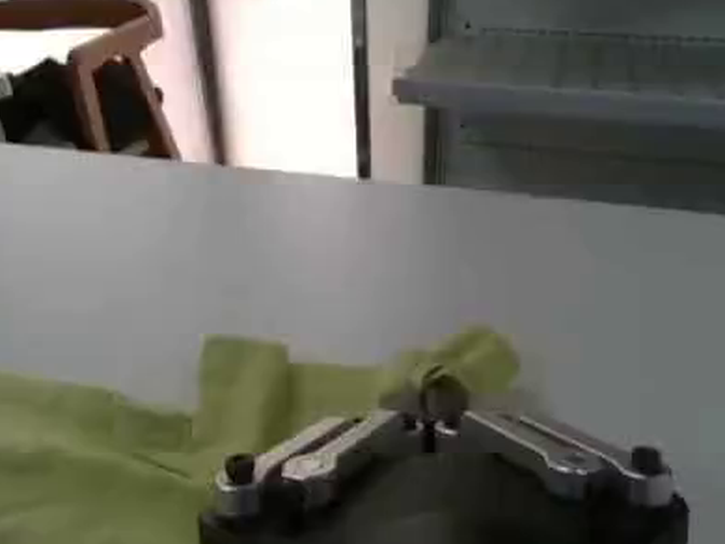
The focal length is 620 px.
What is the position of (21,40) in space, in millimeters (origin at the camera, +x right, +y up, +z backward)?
(-949, 647, -1781)

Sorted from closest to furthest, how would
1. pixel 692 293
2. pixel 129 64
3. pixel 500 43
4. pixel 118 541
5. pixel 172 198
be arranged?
pixel 118 541, pixel 692 293, pixel 172 198, pixel 500 43, pixel 129 64

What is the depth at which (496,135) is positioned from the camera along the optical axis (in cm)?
127.9

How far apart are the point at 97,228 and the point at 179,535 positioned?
0.244 m

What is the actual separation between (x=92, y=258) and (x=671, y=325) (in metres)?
0.306

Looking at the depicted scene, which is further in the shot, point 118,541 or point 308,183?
point 308,183

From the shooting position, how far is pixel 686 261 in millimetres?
327

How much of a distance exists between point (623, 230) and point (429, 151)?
102.2 cm

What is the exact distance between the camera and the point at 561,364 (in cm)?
25.8

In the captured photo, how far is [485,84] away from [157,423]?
2.563 ft

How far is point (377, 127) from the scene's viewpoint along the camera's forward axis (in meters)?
1.447

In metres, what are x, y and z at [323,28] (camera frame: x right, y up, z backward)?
(-0.097, 0.613, -1.564)

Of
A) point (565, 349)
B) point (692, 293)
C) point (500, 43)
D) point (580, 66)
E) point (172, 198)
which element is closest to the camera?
point (565, 349)

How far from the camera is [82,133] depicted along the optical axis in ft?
4.505

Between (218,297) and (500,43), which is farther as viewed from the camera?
(500,43)

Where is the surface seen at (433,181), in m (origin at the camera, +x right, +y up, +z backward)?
(0.162, 0.204, -1.391)

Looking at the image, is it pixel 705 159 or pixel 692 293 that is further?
pixel 705 159

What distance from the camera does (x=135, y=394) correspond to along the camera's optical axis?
0.256 metres

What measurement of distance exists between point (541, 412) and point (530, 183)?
1.138 m

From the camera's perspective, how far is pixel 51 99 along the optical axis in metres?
1.410

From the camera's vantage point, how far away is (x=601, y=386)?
0.802 ft

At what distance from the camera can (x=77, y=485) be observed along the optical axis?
21.6 centimetres

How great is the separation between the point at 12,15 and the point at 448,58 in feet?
4.256
